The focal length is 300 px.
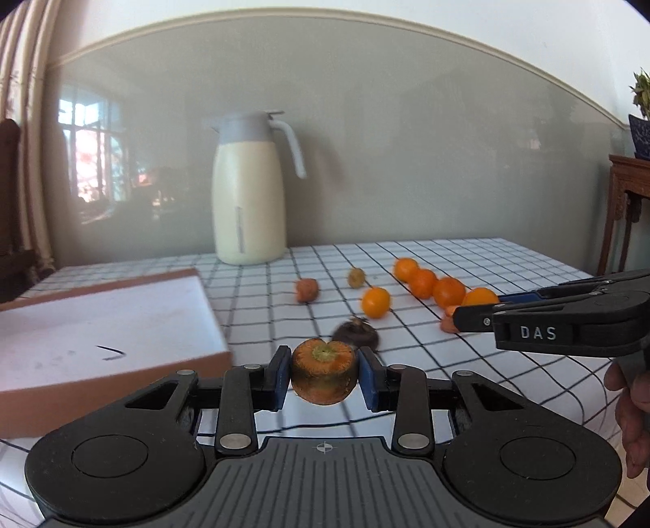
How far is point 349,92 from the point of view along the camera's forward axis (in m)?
0.578

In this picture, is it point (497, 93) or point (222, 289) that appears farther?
point (497, 93)

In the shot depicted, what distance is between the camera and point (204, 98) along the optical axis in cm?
52.7

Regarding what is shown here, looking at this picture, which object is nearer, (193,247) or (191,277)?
(191,277)

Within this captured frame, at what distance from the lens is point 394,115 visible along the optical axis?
61.1 cm

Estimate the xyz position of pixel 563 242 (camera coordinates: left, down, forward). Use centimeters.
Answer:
(-85.9, -14.0, 84.3)

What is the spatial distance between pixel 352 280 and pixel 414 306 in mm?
94

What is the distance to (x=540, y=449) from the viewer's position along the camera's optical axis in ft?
0.158

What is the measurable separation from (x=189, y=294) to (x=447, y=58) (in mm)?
789

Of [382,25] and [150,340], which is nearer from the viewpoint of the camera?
[150,340]

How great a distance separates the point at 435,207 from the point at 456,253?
170mm

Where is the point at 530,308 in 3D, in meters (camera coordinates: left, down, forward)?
(-0.100, 0.013, 0.123)

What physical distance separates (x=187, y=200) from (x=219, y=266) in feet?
0.644

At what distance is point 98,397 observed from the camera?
0.154 metres

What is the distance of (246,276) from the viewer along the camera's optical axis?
0.471 meters

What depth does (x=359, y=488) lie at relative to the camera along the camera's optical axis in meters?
0.047

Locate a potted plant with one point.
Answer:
(640,116)

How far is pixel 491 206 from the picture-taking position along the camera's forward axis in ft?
2.401
